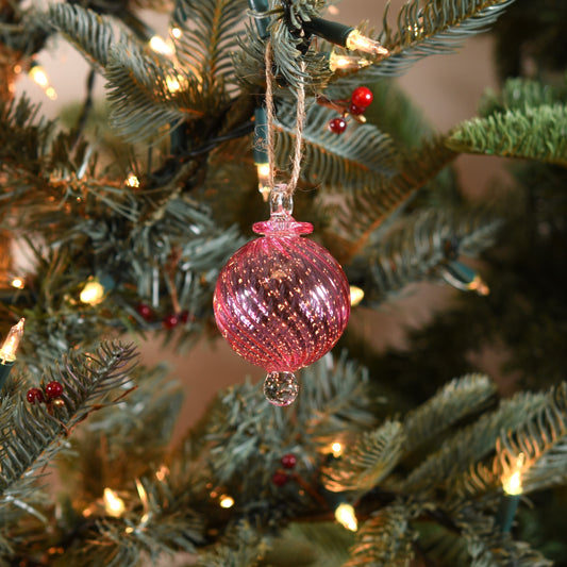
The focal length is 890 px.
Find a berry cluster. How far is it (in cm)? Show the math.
Pixel: (166, 319)
Edge pixels: (136, 310), (187, 320)
Apparent size = sqrt((187 - 136)**2 + (320 - 310)**2) = 52 px
Real size ~ 2.4 cm
Depth = focal length * real size / apparent size = 890 * 2.4 / 52 = 41.1 cm
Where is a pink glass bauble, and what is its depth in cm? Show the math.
Pixel: (282, 303)
Edge pixels: (280, 403), (282, 210)
Apparent size = sqrt((282 - 280)**2 + (403 - 210)**2) = 193 px
Real size ~ 6.9 cm
Depth = focal length * real size / apparent size = 890 * 6.9 / 193 = 31.8 cm
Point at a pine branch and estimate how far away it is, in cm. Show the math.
Pixel: (473, 443)
Edge pixels: (406, 489), (544, 395)
Apparent size = sqrt((544 - 406)**2 + (489 - 395)**2) = 167 px
Real size ~ 7.6 cm
Depth = focal length * real size / apparent size = 890 * 7.6 / 167 = 40.5 cm
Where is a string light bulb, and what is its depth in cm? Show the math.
Pixel: (262, 152)
Edge pixels: (260, 106), (265, 201)
Apparent size = sqrt((265 - 260)**2 + (201 - 106)**2) = 95 px
Real size ~ 3.5 cm
Depth = focal length * real size / apparent size = 890 * 3.5 / 95 = 32.8 cm
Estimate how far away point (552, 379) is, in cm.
51.1
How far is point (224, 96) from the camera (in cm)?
34.8
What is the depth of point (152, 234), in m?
0.378
